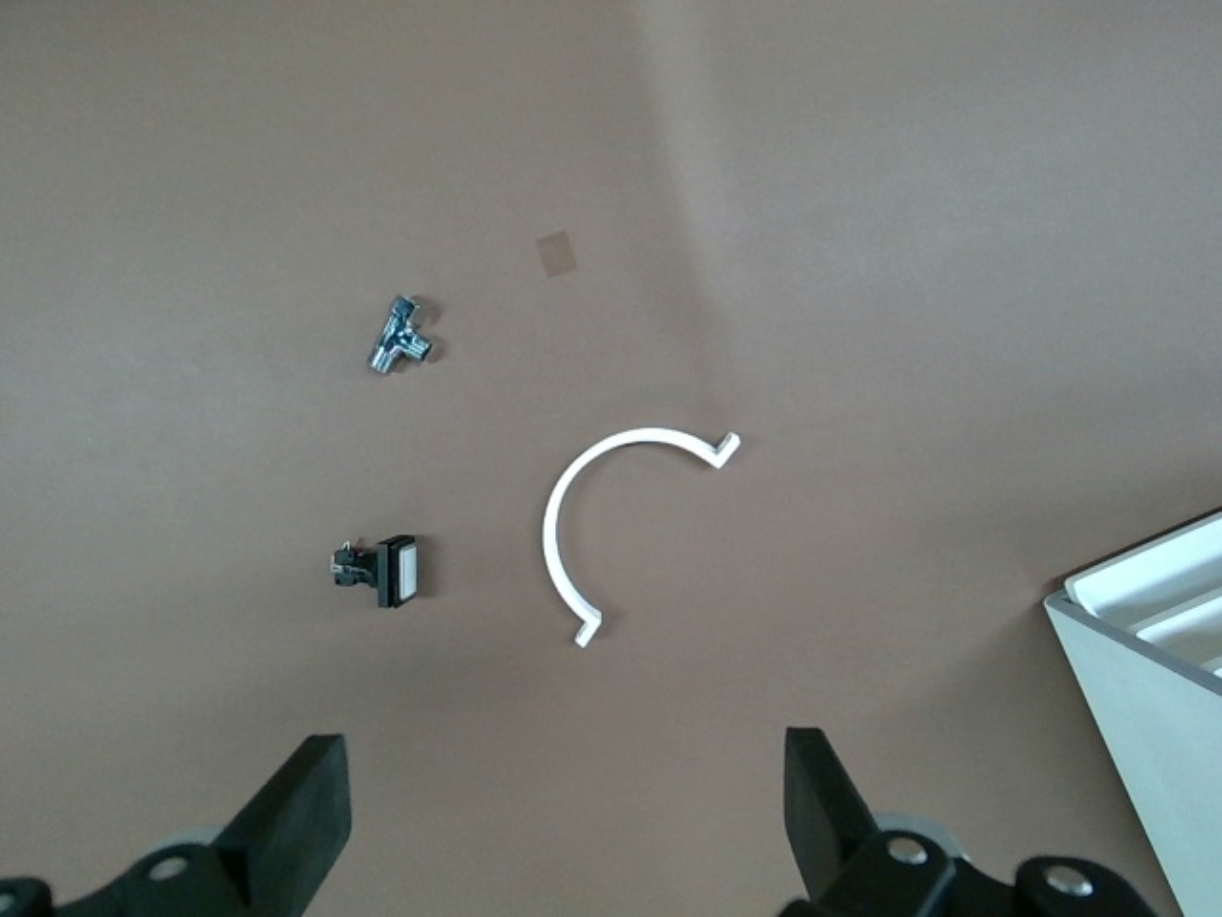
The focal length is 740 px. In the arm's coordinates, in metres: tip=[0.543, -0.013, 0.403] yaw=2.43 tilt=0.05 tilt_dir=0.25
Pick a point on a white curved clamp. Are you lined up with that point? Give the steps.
White curved clamp: pixel (652, 434)
Going straight down, the gripper lands at: (619, 478)
Gap right in the picture ≈ 0.025 m
Gap up in the picture ≈ 0.034 m
Picture right, in the arm's axes = (cos(yaw), sin(yaw)) = (cos(2.43), sin(2.43)) = (-0.757, 0.653)
Picture up, in the arm's axes = (-sin(yaw), cos(yaw)) = (-0.653, -0.757)
Move = gap right × picture right + gap up × picture up = 0.025 × (-0.757, 0.653) + 0.034 × (-0.653, -0.757) = (-0.041, -0.009) m
Goal = tip + move = (0.543, -0.013) + (-0.041, -0.009) = (0.502, -0.022) m
Distance to move = √((-0.041)² + (-0.009)²) = 0.042 m
Lined up (within 0.02 m)? 0.042 ≥ 0.02, so no
